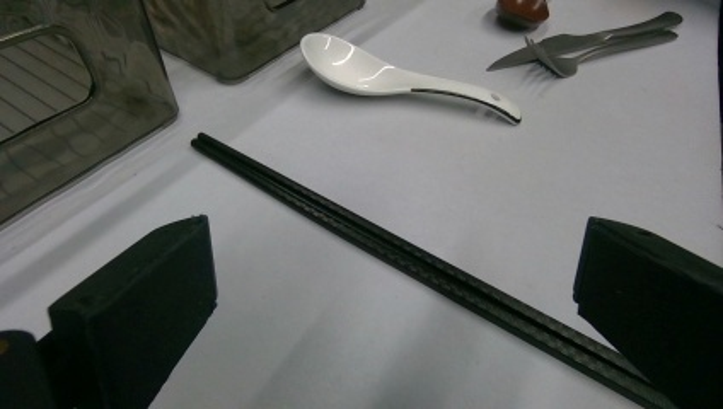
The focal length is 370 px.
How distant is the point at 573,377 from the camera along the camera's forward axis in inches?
5.33

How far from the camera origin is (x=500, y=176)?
194mm

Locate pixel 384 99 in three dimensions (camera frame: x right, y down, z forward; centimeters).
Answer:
(1.4, -6.3, 22.2)

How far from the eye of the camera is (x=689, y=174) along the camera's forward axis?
0.21 metres

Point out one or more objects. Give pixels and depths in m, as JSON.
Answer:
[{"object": "black chopsticks", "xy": [410, 263], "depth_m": 0.155}, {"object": "white spoon", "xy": [384, 75], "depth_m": 0.219}]

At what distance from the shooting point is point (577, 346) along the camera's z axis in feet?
0.46

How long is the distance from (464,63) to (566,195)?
0.12m

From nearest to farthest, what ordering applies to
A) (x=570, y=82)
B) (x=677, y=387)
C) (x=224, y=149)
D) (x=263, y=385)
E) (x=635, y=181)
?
(x=677, y=387), (x=263, y=385), (x=224, y=149), (x=635, y=181), (x=570, y=82)

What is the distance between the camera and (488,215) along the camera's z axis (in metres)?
0.18

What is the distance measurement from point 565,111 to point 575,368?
164 mm

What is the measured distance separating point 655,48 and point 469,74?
18.1cm

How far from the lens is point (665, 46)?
1.001 ft

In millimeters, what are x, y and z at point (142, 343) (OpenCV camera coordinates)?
(-37, 23, 62)

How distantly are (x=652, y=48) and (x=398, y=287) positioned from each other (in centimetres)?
31.4

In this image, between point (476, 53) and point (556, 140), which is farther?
point (476, 53)

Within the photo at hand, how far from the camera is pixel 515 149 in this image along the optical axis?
0.21 meters

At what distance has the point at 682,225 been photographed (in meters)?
0.19

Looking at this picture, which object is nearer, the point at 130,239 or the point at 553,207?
the point at 130,239
